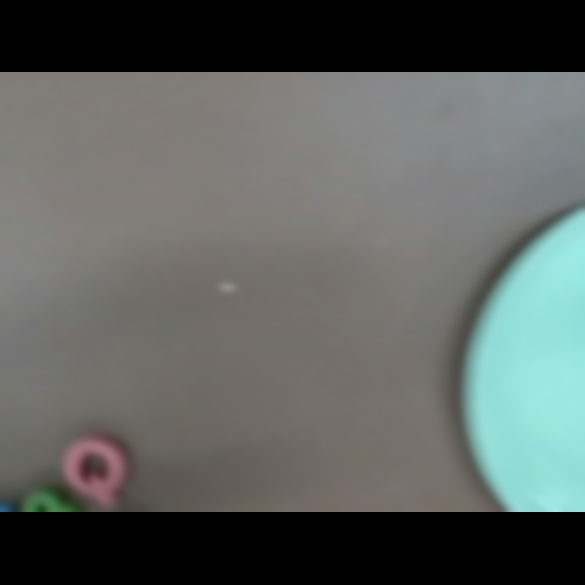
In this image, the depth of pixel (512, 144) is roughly 363 millimetres.
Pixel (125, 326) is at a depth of 385 millimetres.
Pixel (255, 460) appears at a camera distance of 391 millimetres.
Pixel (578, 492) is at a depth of 379 millimetres.
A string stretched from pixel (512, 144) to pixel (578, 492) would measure 184 millimetres.
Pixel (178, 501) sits 397 millimetres from the camera.
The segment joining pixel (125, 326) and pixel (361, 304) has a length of 124 millimetres.
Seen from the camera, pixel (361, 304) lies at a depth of 377 millimetres.
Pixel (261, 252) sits 376 millimetres from the camera.
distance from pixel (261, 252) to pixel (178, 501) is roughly 145 millimetres
